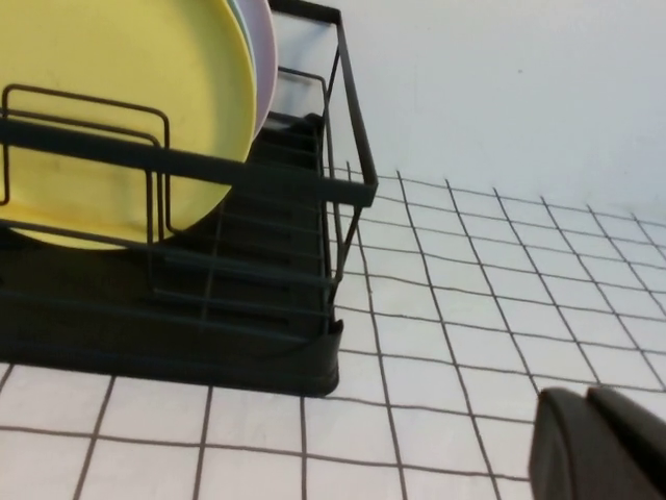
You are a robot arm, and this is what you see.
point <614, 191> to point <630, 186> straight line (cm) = 1.4
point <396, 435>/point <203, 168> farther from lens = point <396, 435>
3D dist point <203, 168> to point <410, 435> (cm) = 17.6
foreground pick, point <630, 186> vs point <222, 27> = point <222, 27>
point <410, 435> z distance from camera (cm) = 32.6
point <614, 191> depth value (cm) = 57.2
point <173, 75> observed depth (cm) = 32.4
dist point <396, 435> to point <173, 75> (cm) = 21.7
